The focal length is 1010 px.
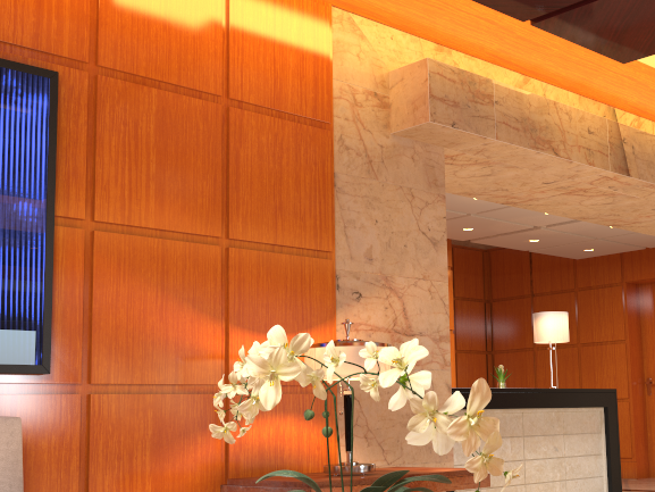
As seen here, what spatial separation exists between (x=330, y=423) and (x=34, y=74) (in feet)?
8.23

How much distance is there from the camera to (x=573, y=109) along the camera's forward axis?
7434mm

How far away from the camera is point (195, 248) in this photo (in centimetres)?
544

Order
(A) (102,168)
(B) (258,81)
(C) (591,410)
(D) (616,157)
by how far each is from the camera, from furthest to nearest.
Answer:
1. (C) (591,410)
2. (D) (616,157)
3. (B) (258,81)
4. (A) (102,168)

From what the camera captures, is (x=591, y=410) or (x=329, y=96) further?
(x=591, y=410)

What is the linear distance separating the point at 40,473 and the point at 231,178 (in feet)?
6.13

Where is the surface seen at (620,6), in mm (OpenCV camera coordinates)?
(1743, -1428, 5900)

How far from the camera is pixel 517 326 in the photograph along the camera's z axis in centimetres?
1502

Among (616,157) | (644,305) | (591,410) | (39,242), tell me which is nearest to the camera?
(39,242)

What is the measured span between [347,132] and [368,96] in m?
0.33

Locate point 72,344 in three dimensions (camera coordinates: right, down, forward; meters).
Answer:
(-1.21, 0.47, 4.91)

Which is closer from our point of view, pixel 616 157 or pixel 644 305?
pixel 616 157

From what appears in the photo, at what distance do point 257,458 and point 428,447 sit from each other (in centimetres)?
140

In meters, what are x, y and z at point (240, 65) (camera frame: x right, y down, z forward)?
(-0.49, -1.03, 5.82)

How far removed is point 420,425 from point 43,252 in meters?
3.17

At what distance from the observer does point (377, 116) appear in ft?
21.5

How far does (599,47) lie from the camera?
6557 millimetres

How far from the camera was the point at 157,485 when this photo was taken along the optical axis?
16.7ft

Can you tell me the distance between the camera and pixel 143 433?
5089 millimetres

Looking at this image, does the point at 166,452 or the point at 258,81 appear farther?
the point at 258,81

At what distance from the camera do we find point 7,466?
4326 millimetres

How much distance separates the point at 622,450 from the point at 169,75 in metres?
9.99

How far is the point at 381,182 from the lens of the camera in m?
6.50
